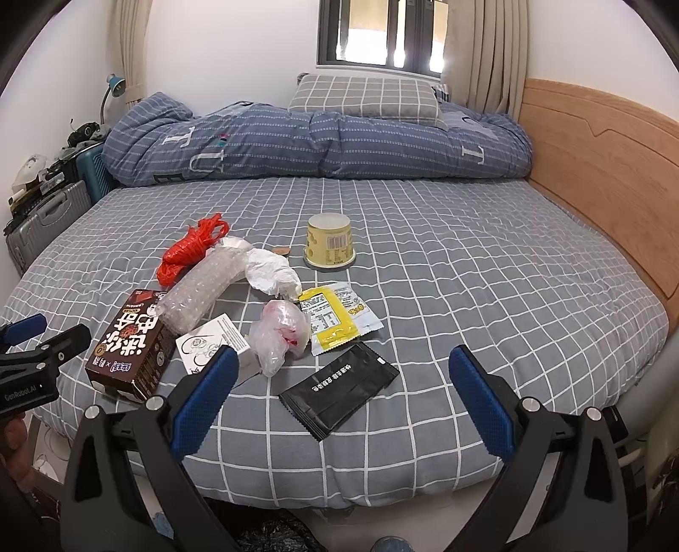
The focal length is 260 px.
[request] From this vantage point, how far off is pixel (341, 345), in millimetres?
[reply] ~298 millimetres
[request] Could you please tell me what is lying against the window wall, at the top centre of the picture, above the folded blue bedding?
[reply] It is a pillow with a grey and white checked cover.
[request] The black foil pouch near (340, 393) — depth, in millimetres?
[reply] ~243 millimetres
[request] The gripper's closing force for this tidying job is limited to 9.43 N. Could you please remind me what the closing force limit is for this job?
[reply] The closing force limit is 9.43 N.
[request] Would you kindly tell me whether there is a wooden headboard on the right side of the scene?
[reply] Yes, there is.
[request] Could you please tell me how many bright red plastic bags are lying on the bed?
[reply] Just one.
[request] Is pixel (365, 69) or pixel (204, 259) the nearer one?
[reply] Pixel (204, 259)
